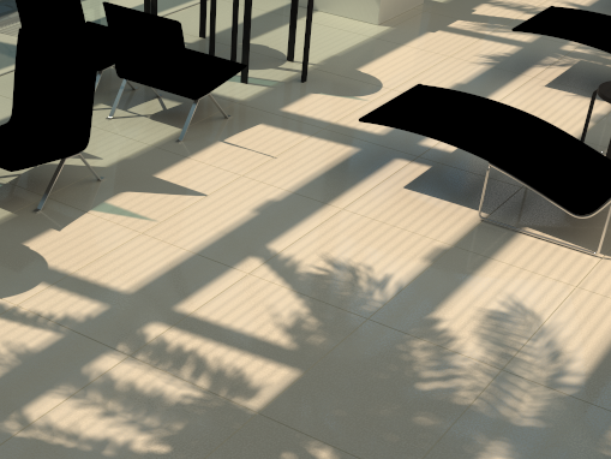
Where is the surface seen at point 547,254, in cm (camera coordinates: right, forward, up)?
(154, 691, -17)

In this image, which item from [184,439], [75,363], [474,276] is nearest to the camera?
[184,439]

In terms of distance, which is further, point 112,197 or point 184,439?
point 112,197

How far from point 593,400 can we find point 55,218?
3525mm

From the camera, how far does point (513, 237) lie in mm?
7083

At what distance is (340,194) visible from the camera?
7473 mm

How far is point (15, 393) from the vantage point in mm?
5108

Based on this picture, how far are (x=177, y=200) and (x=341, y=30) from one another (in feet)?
13.5

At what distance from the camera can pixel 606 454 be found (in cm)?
507

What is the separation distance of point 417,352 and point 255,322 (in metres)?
0.92

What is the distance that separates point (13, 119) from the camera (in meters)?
7.45

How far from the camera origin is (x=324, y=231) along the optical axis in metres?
6.96

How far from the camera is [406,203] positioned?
742 centimetres

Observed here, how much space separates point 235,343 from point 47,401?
44.0 inches

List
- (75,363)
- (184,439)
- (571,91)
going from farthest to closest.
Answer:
(571,91), (75,363), (184,439)

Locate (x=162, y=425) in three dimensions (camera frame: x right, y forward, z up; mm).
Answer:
(-689, 4975, -939)

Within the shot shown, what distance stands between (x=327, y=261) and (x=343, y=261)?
0.35ft

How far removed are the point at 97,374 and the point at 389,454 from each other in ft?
5.12

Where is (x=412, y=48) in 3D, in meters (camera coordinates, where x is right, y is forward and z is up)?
(0.98, 10.41, 1.64)

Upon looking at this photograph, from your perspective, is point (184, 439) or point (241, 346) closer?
point (184, 439)

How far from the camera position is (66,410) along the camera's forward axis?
5022 mm

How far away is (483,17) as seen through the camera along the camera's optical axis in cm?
1146

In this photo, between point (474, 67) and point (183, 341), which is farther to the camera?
point (474, 67)
